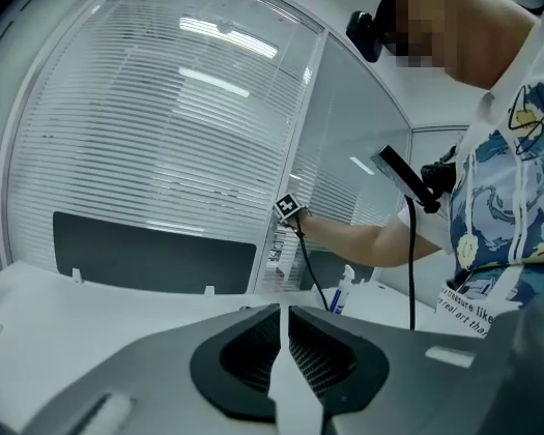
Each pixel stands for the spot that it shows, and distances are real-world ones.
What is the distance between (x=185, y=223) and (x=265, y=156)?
40.5cm

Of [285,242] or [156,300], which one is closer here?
[156,300]

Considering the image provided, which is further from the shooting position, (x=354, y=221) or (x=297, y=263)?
(x=354, y=221)

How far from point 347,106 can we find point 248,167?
0.743 m

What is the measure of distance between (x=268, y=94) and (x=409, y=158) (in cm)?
147.9

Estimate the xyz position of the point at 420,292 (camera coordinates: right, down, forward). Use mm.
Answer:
(1217, 605, 882)

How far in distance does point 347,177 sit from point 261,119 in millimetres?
572

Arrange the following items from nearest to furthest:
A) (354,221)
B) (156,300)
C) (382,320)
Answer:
(156,300)
(382,320)
(354,221)

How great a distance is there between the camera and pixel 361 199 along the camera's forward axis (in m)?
0.933

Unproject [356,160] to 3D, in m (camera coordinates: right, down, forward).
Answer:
(0.518, -0.365, 0.865)

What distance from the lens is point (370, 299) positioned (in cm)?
81.3

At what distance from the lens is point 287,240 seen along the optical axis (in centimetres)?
73.4

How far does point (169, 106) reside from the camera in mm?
444

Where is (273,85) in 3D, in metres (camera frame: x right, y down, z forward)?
(-0.005, -0.594, 0.594)

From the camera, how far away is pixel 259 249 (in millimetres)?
674

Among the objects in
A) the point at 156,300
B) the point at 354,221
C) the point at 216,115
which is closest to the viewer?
the point at 156,300

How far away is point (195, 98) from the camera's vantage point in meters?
0.478

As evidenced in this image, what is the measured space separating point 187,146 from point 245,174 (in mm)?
237

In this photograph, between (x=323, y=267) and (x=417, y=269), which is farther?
(x=417, y=269)

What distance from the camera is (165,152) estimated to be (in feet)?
1.543

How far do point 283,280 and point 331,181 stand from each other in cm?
57.9

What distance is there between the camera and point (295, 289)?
31.17 inches

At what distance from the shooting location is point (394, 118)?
1.027 meters
